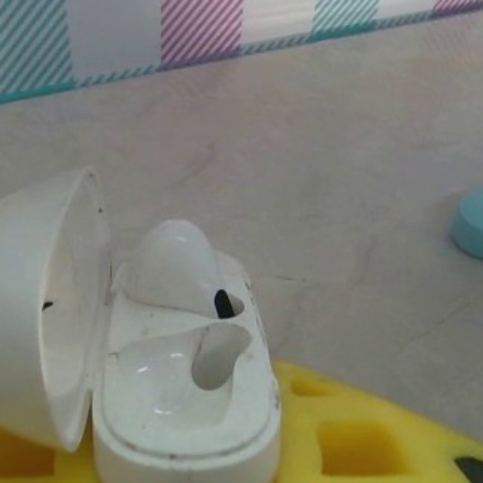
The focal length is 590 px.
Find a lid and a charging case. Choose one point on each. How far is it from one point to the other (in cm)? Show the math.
Lid: at (23, 279), depth ≈ 5.8 cm
Charging case: at (30, 364), depth ≈ 5.5 cm
Offset in the image plane ≈ 0.8 cm
Depth offset = 5.8 - 5.5 = 0.3 cm
Total distance = √(offset in the image plane² + depth offset²) = √(0.8² + 0.3²) = 0.9 cm
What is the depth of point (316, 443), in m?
0.063
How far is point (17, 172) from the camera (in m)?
0.417
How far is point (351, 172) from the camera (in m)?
0.428
